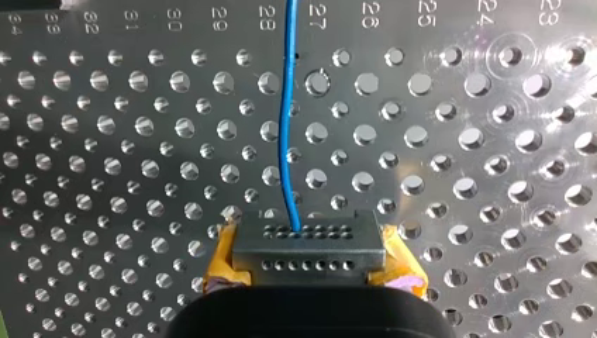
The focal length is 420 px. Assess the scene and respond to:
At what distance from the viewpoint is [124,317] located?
0.234 metres

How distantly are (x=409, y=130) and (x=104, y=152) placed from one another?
0.463 ft

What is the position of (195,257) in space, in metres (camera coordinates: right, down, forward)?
(-0.052, 0.038, 0.210)

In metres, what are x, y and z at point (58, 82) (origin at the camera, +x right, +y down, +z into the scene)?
(-0.112, -0.046, 0.197)

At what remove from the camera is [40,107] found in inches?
8.02

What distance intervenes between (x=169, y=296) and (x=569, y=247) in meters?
0.185

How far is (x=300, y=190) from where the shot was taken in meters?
0.185

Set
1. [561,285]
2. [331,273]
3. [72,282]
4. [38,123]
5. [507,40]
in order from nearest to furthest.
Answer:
[331,273] → [507,40] → [561,285] → [38,123] → [72,282]

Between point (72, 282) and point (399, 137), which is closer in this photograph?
point (399, 137)

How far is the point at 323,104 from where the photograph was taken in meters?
0.171

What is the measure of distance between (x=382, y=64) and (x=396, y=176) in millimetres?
45

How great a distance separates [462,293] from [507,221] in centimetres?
3.7

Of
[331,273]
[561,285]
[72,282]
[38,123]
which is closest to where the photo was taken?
[331,273]

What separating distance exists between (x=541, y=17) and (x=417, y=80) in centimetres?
4.5

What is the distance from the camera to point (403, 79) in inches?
6.34

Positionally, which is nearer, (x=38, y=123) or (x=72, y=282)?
(x=38, y=123)

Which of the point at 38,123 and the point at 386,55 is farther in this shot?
the point at 38,123

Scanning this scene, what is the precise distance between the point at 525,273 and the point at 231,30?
0.507ft

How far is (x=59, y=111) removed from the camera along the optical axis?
0.202 metres

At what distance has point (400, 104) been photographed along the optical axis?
0.538ft

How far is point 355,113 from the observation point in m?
0.169

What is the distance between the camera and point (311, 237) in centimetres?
11.8

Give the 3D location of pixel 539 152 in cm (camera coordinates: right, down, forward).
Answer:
(8.9, -1.0, 15.8)
